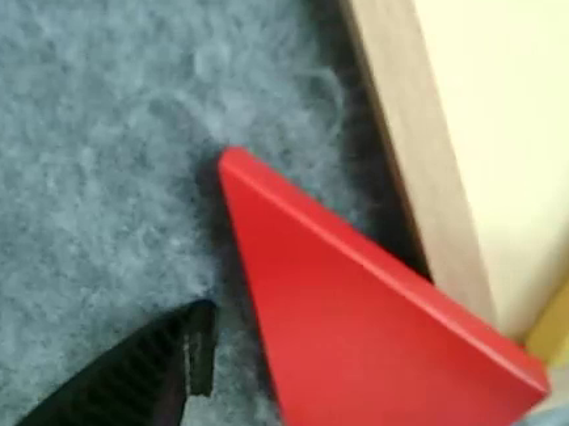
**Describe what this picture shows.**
A red triangular block leans against the edge of a pale wooden tray or box on a mottled grey surface, with a black ridged gripper finger at the lower left.

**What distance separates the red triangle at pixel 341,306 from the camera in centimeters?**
I'd estimate 10.4 cm.

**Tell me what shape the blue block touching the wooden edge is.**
The block touching the wooden edge is red, not blue, and it is triangular.

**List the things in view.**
Red triangular block, wooden tray or box, yellow object, black gripper finger, grey surface

